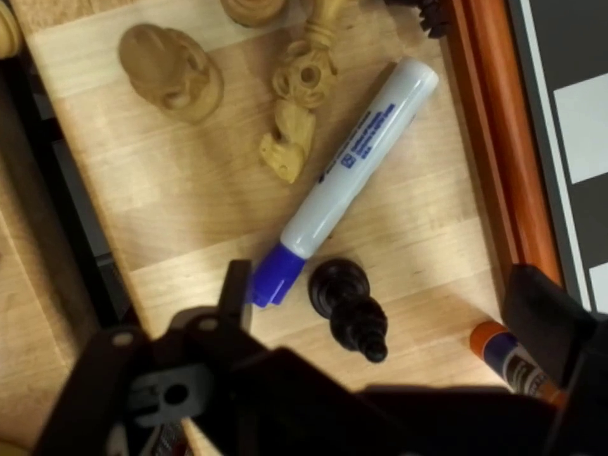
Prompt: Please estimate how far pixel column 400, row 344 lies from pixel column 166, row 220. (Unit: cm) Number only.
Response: 12.5

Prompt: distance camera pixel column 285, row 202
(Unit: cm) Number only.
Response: 20.7

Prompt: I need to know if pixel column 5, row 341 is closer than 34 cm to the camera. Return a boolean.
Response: True

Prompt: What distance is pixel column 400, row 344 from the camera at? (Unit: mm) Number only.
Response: 227

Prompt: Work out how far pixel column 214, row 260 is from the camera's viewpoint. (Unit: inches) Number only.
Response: 8.2

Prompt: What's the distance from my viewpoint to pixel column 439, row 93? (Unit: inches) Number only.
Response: 8.0

